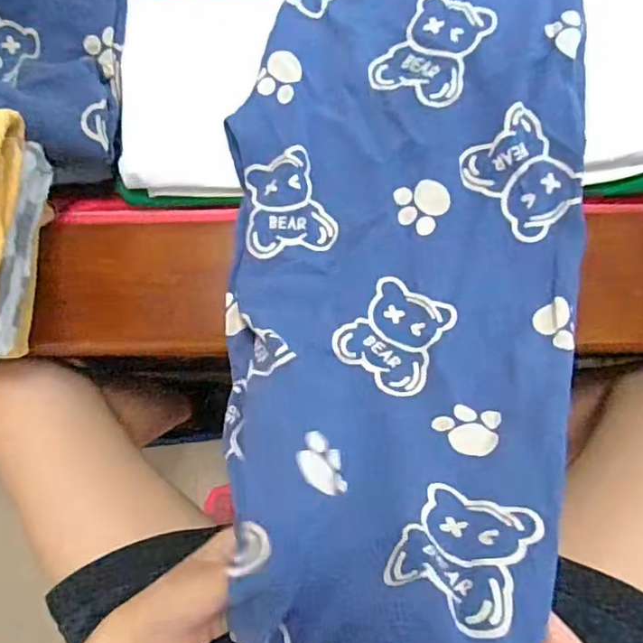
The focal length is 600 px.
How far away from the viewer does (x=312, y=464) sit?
0.39 metres

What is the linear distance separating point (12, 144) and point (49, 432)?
238mm

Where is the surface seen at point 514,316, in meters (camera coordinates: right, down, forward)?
(0.152, -0.004, 0.491)

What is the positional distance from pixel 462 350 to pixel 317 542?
0.651 feet

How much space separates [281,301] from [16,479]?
26.7 centimetres

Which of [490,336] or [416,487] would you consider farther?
[490,336]

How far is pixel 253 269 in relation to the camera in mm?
502

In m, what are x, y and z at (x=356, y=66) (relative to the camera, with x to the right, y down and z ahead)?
(0.029, -0.222, 0.533)

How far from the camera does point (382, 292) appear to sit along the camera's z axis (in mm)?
508

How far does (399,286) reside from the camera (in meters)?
0.51

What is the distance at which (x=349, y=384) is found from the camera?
475 millimetres

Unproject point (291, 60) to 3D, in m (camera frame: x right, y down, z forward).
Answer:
(-0.027, -0.222, 0.518)

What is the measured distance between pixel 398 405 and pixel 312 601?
0.543 ft

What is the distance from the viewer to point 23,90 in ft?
1.68

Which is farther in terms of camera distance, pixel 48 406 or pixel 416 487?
pixel 48 406

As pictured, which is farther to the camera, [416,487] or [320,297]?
[320,297]

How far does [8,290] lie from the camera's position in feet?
1.48

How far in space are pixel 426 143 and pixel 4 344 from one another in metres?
0.39

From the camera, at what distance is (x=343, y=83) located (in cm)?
53.2

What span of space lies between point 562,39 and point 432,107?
11.3cm

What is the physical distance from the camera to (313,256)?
20.33 inches
